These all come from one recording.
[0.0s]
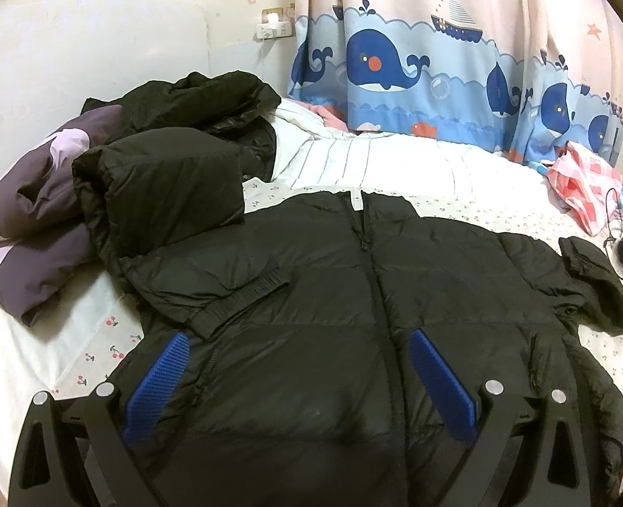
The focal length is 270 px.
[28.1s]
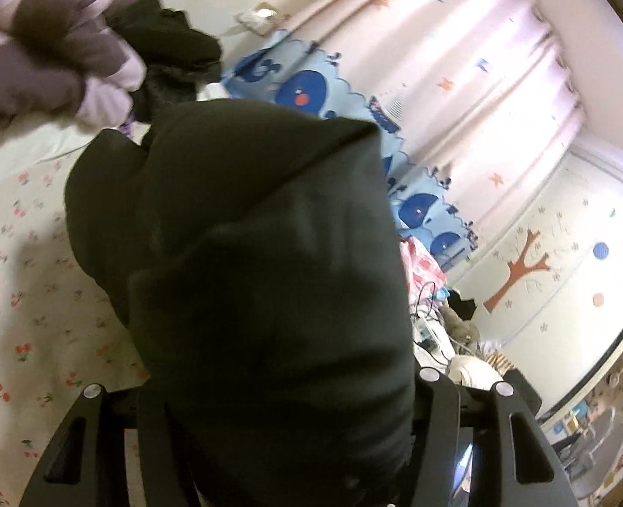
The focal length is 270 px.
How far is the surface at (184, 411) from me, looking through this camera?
60 millimeters
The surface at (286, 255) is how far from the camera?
62 millimeters
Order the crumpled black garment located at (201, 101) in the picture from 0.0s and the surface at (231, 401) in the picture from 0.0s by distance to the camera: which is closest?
the surface at (231, 401) in the picture from 0.0s
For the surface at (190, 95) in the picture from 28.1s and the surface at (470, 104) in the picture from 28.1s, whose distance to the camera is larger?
the surface at (470, 104) in the picture from 28.1s
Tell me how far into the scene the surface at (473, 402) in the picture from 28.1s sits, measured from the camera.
69 millimeters
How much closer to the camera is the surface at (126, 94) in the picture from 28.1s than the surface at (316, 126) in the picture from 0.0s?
468 millimeters
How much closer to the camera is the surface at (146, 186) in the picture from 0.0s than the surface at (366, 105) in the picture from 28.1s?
804 millimeters
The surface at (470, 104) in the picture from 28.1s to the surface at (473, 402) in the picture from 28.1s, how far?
1412 millimeters
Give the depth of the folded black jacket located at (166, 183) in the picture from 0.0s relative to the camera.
194 millimeters
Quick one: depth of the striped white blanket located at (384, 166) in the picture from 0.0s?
633 millimeters
